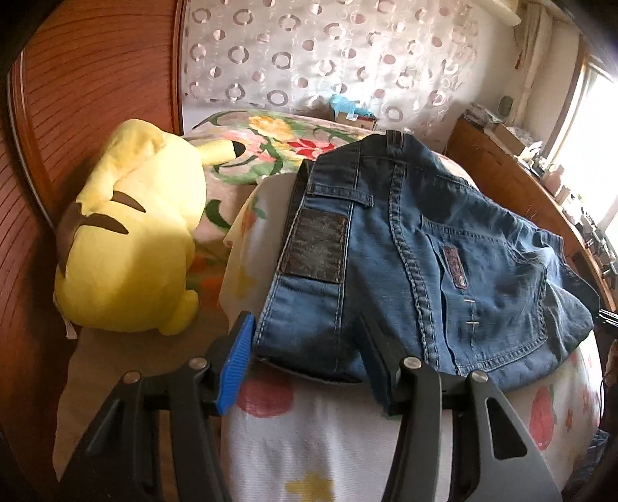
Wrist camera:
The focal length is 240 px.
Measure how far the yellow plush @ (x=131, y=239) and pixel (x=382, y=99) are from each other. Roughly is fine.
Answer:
~1.94 m.
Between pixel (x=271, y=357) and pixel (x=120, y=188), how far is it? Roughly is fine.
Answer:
~0.33 m.
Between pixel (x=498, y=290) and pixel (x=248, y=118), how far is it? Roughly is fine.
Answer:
~1.10 m.
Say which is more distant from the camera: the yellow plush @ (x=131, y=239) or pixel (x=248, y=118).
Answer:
Pixel (x=248, y=118).
